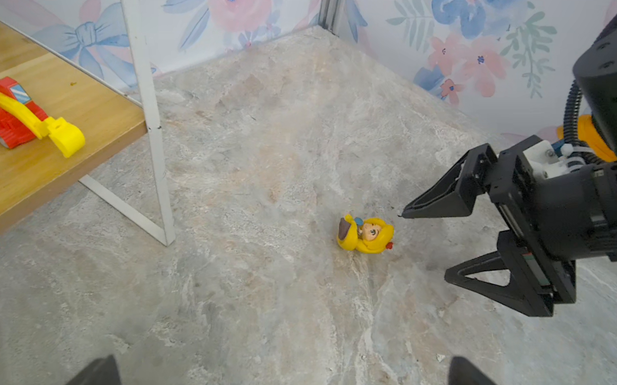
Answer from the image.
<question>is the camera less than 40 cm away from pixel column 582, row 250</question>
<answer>yep</answer>
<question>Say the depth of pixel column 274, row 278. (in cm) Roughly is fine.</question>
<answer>35 cm</answer>
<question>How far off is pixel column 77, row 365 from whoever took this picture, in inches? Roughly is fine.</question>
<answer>11 in</answer>
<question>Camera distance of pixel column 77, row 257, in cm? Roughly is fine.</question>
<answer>33 cm</answer>
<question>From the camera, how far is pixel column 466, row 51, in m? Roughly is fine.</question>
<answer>0.63 m</answer>
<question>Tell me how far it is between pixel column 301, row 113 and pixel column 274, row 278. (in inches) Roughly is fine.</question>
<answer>11 in</answer>
